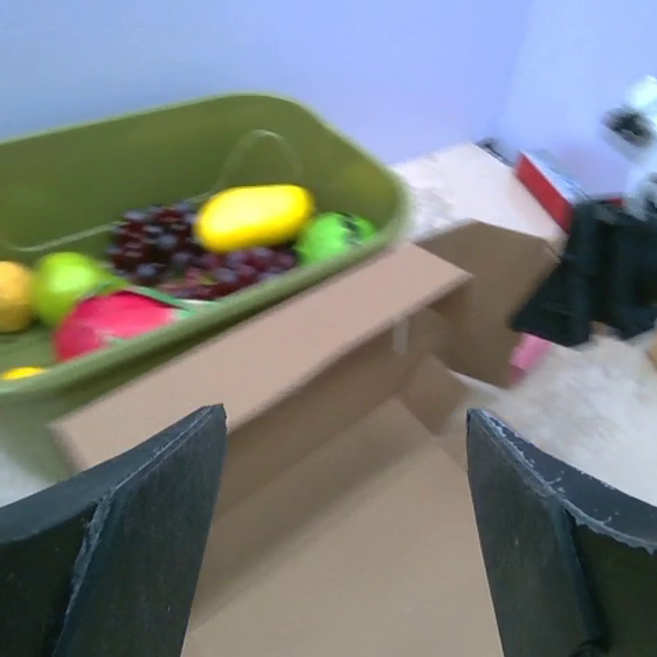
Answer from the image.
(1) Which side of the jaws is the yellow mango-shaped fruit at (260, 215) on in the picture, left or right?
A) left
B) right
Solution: A)
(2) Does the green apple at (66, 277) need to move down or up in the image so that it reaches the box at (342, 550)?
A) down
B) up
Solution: A)
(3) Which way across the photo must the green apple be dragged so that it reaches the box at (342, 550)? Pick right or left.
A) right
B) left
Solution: A)
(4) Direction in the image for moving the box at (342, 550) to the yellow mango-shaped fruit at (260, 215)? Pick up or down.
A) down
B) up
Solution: B)
